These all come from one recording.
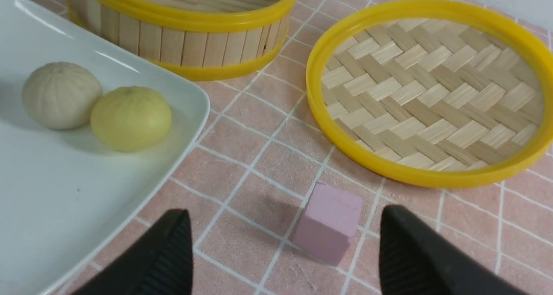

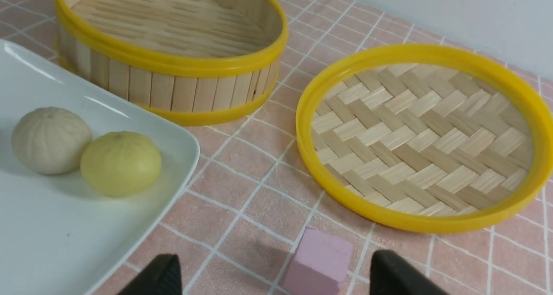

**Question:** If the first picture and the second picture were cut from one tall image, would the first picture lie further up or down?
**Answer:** down

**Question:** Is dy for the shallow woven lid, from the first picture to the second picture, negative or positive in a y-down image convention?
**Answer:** positive

